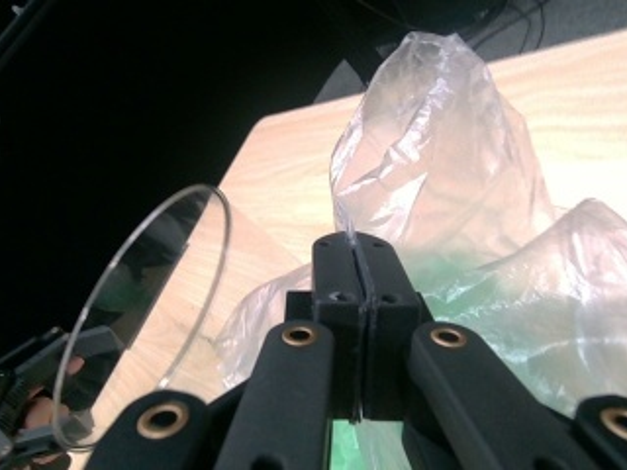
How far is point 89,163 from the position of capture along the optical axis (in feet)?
3.452

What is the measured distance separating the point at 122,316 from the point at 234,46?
1.156 m

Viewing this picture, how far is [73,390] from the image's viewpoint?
28.0 cm

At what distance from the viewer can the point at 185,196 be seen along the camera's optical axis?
0.288 meters

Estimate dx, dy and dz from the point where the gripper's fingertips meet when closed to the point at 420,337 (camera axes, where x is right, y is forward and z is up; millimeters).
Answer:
(11, -40, -11)

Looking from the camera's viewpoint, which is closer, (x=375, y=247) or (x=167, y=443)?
(x=167, y=443)

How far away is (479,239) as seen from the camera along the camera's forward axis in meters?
0.178

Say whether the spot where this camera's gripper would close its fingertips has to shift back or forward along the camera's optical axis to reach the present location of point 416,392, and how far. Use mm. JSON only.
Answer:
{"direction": "back", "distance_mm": 40}

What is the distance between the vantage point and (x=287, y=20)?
139.5 cm

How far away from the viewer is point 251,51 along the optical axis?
1.318 meters

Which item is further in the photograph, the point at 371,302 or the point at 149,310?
the point at 149,310

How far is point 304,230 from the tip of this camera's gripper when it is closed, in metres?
0.339

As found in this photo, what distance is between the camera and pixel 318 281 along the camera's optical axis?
88 millimetres

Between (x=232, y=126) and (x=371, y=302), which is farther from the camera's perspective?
(x=232, y=126)

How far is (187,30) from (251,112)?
295 millimetres

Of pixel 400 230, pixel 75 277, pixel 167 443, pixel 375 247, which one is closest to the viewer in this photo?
pixel 167 443

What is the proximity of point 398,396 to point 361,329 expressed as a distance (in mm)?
15

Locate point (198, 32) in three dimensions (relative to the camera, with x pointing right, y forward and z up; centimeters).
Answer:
(-32.4, 119.2, 57.4)

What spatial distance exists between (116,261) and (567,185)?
31.7cm

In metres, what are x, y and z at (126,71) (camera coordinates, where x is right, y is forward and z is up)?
(-0.480, 1.079, 0.421)

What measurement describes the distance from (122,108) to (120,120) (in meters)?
0.031

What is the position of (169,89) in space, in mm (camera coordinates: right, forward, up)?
(-395, 1158, 401)

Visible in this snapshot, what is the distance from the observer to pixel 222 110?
1271 millimetres

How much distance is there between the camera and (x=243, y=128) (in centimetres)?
132.9

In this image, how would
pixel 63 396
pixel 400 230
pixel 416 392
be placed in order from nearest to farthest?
pixel 416 392, pixel 400 230, pixel 63 396

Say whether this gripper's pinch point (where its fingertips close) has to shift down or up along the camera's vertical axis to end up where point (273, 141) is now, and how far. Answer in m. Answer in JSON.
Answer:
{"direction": "up", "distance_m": 0.140}

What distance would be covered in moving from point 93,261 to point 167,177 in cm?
29.8
